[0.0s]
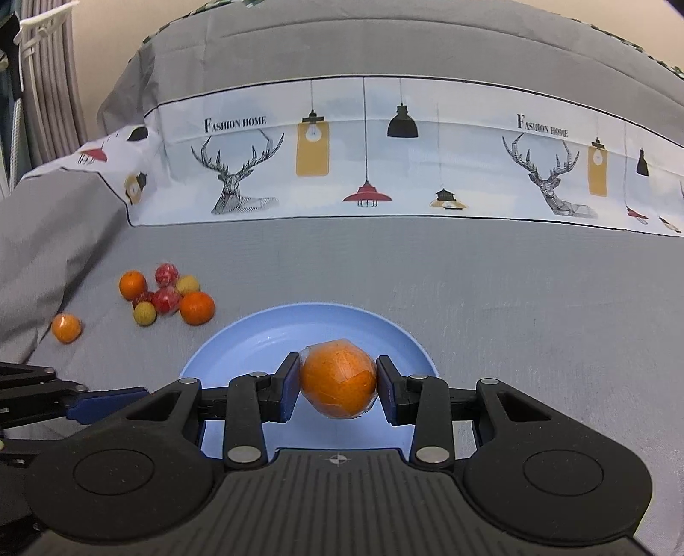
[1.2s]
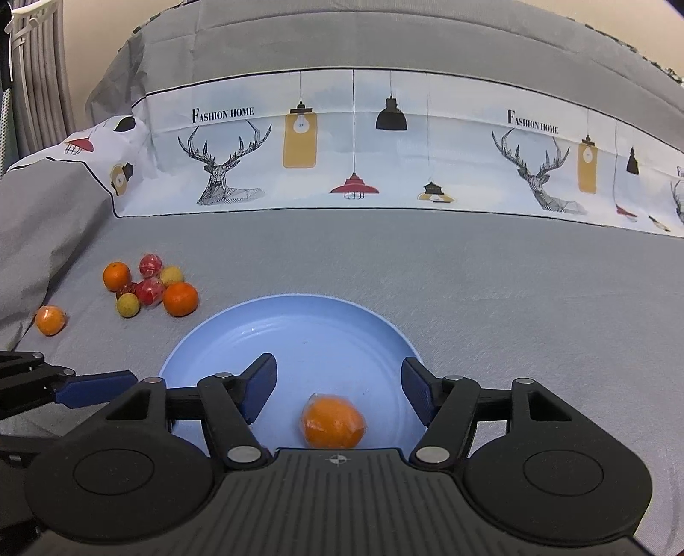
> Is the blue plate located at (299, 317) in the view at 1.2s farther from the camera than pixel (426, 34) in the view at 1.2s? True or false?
False
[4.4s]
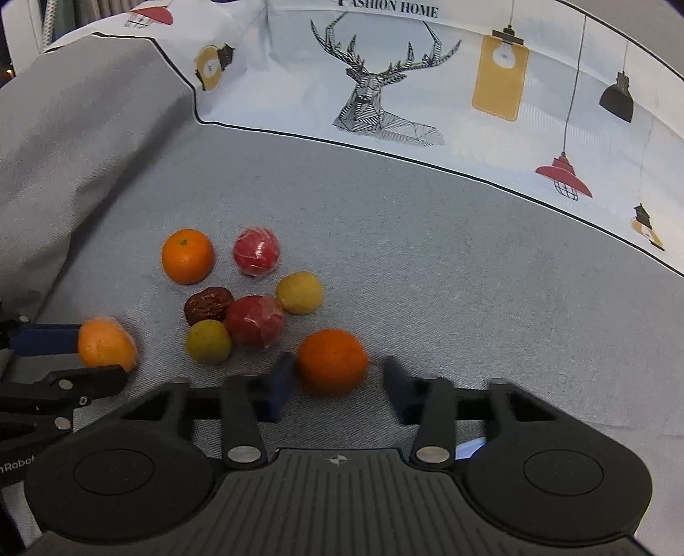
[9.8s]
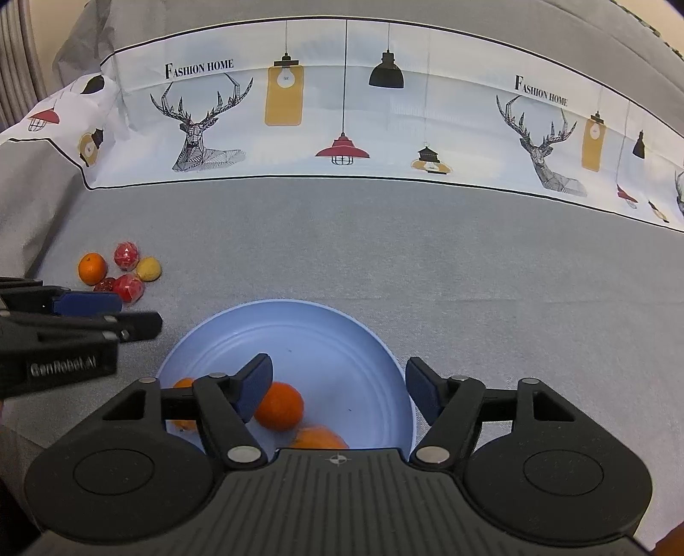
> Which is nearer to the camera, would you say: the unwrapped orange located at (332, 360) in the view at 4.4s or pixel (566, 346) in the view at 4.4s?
unwrapped orange located at (332, 360) in the view at 4.4s
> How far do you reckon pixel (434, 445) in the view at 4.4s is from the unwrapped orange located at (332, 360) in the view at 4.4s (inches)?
3.6
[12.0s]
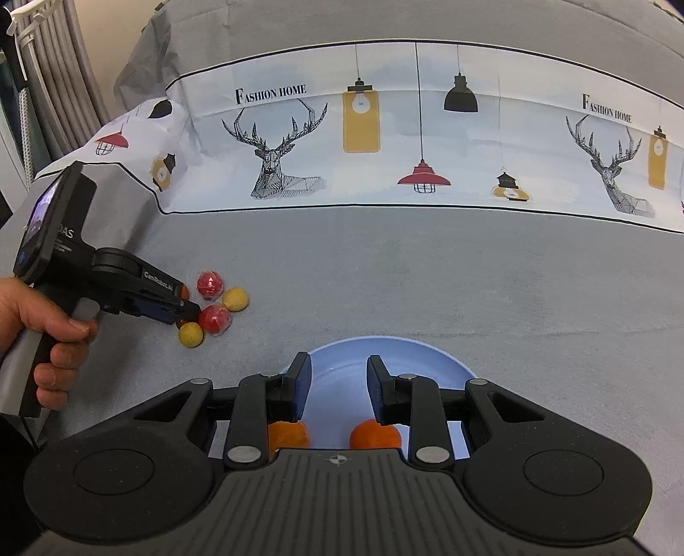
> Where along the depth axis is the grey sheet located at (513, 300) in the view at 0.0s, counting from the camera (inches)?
12.1
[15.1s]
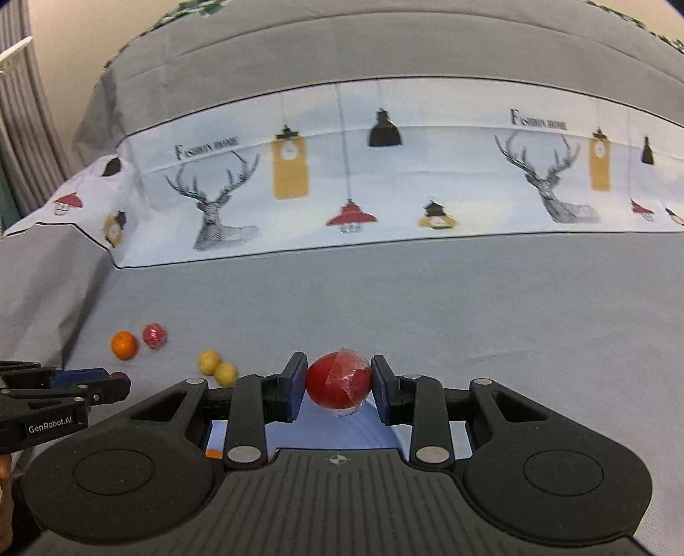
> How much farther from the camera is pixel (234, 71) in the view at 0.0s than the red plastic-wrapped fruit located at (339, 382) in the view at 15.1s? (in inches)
14.5
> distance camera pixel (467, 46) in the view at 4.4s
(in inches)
11.2
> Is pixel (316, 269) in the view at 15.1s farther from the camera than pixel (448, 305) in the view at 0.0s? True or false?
True
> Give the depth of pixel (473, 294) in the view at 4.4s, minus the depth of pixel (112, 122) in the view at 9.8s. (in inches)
-8.6
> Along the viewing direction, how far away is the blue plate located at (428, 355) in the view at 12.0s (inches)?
9.8
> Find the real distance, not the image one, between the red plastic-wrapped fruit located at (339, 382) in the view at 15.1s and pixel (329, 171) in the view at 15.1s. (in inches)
17.9
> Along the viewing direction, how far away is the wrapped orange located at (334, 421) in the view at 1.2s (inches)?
7.0
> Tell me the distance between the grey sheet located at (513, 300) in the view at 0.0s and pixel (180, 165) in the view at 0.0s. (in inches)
24.8
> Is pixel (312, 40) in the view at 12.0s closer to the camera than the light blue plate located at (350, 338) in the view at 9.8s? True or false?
False
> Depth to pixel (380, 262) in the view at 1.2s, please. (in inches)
14.2
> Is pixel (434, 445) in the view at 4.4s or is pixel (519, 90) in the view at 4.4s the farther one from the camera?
pixel (519, 90) in the view at 4.4s
